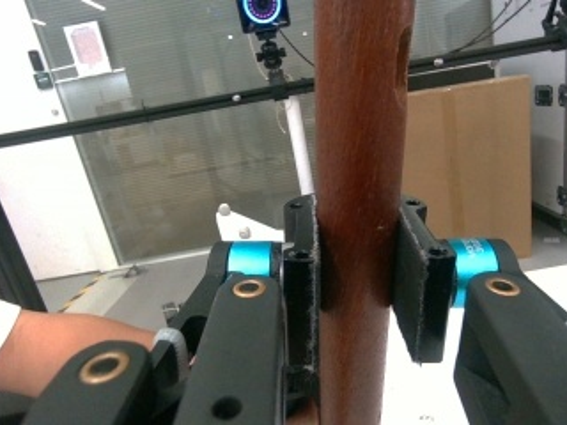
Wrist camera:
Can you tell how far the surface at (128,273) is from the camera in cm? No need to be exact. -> 269 centimeters.
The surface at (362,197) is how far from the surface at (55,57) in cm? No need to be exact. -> 297 centimeters.
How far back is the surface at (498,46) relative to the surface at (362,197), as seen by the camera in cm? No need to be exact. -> 92 centimeters.
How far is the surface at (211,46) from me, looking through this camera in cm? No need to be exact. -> 243 centimeters.
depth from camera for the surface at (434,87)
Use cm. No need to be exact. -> 173 centimeters.
